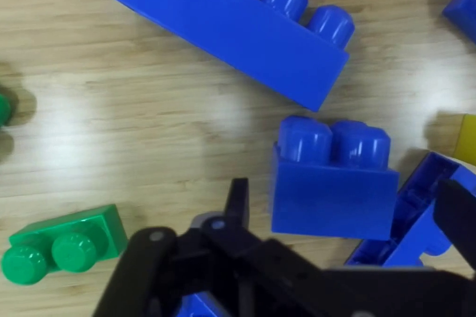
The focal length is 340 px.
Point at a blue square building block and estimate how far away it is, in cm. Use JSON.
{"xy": [333, 192], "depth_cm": 17.0}
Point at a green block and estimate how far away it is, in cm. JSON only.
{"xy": [74, 240], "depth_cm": 19.8}
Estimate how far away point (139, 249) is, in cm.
10.1
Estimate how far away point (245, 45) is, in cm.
18.7
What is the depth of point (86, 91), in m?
0.216
